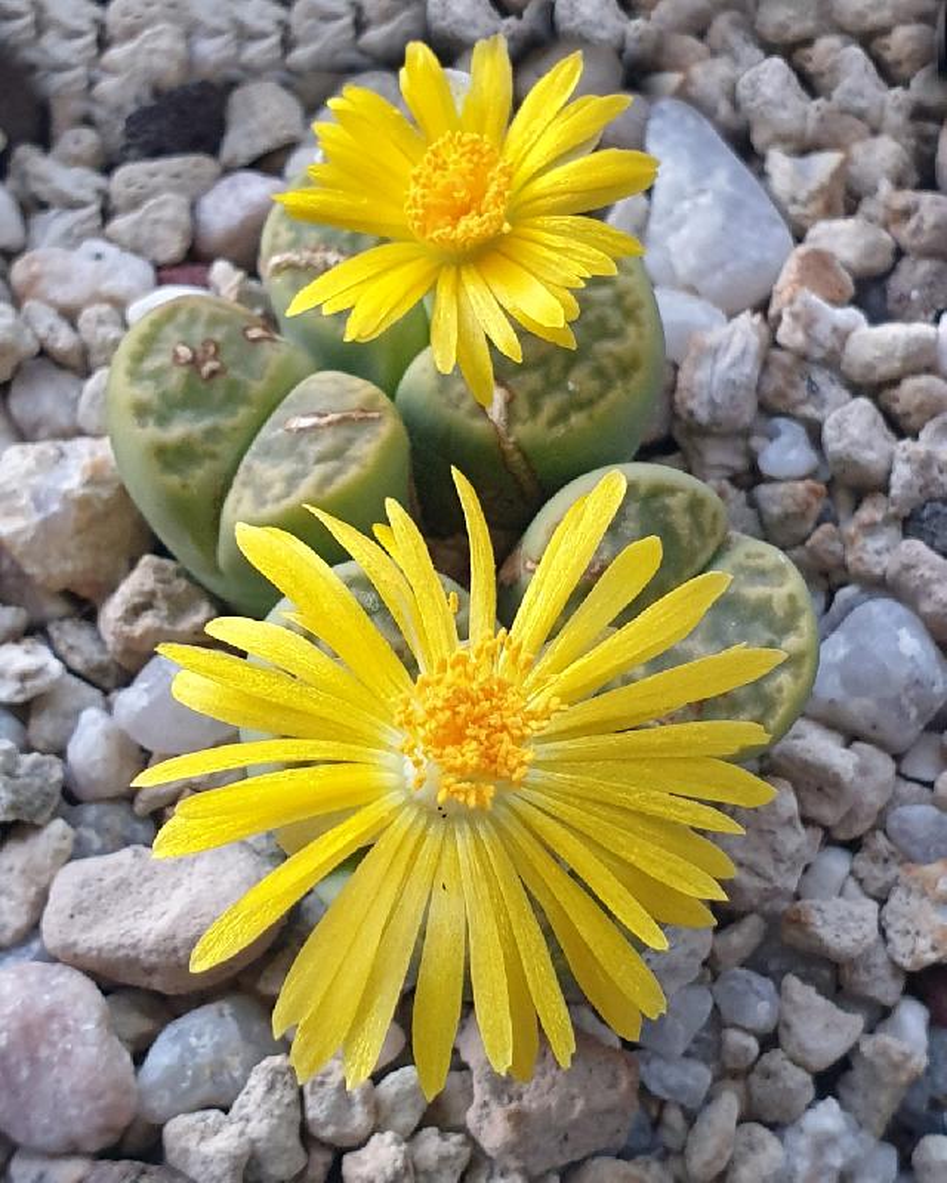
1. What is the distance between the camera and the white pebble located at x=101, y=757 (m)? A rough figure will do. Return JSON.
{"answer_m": 0.13}
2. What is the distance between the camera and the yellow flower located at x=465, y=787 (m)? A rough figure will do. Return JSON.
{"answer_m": 0.11}
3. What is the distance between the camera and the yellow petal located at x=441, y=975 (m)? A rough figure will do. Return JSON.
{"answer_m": 0.11}
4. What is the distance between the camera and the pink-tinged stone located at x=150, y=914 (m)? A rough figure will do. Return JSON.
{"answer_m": 0.13}
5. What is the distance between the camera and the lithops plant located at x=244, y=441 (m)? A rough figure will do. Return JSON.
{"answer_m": 0.13}
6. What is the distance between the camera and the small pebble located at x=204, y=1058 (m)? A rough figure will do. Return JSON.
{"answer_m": 0.12}
